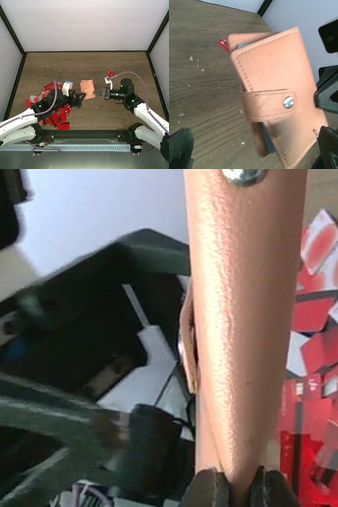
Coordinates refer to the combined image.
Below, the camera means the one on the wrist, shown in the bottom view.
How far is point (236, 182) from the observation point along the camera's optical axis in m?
0.078

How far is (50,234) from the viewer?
708 mm

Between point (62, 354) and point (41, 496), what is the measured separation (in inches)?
2.85

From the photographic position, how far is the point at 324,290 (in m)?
0.482

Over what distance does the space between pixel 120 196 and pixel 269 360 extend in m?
0.657

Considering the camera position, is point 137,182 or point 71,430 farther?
point 137,182

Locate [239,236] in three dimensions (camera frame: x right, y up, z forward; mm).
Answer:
(11, 16, 80)

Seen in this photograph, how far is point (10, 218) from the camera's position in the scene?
20.8 centimetres

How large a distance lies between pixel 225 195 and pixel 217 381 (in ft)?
0.101

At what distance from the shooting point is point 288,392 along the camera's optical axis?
1.541 feet

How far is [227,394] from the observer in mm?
85

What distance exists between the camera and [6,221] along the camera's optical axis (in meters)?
0.207

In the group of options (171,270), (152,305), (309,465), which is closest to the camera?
(171,270)

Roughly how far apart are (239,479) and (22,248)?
67.6 cm

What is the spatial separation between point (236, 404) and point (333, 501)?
33.9cm

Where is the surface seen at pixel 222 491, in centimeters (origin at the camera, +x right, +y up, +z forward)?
(0.9, -2.5, 8.2)

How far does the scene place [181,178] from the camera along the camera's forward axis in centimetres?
70.8

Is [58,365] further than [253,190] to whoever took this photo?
Yes

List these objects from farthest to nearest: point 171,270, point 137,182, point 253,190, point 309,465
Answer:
point 137,182
point 309,465
point 171,270
point 253,190

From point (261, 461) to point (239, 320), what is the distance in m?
0.024

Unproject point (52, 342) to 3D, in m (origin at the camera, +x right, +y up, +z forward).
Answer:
(-0.048, -0.002, 0.219)

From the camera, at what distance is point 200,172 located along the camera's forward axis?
0.264 feet
